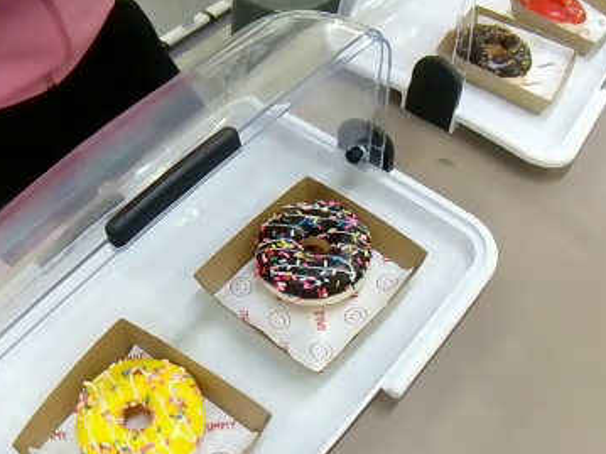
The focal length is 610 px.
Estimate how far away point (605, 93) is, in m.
0.574
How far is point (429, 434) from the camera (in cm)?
43.7
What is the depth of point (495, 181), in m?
0.551
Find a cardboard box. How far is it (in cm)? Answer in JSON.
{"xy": [564, 36], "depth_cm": 62.9}
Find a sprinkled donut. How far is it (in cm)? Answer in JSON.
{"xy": [313, 248], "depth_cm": 47.3}
